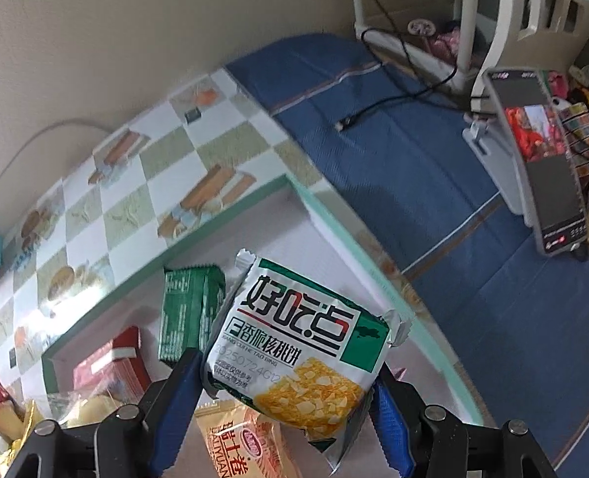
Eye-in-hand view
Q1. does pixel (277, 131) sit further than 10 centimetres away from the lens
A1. yep

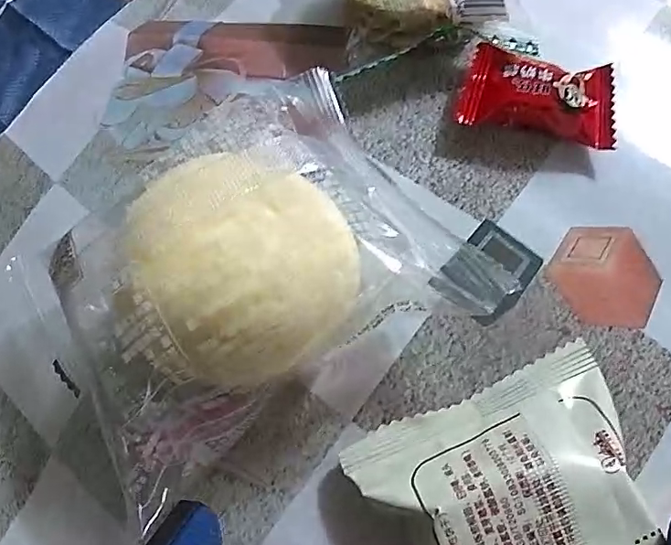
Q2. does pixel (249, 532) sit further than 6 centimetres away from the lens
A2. yep

